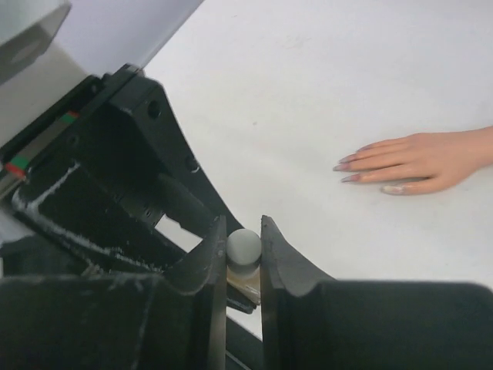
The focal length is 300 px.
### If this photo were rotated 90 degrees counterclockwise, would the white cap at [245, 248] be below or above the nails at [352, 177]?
below

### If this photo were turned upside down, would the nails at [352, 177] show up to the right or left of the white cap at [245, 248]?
left

